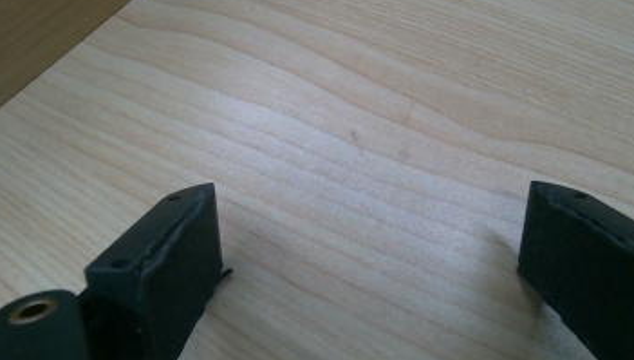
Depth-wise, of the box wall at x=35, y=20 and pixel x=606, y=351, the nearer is pixel x=606, y=351.
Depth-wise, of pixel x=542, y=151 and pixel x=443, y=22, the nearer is pixel x=542, y=151.
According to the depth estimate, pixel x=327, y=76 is 5.2 inches from the camera.
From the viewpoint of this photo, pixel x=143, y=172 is 4.6 inches away.
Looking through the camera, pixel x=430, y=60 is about 5.3 inches away.
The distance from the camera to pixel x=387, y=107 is 4.9 inches.
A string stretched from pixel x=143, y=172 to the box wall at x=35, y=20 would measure 2.5 inches.
